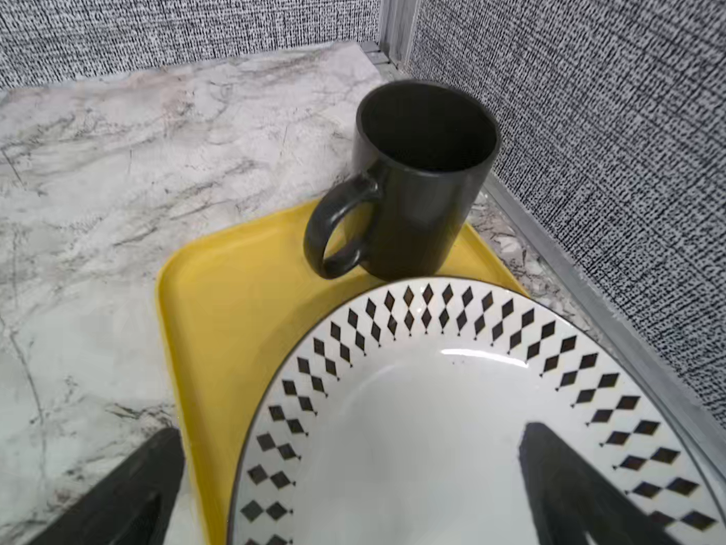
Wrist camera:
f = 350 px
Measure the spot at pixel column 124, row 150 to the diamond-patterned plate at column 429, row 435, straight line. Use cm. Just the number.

32.9

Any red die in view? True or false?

false

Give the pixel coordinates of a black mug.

column 424, row 181

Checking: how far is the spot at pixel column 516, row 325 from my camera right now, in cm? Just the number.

21.1

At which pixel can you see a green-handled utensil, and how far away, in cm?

not in frame

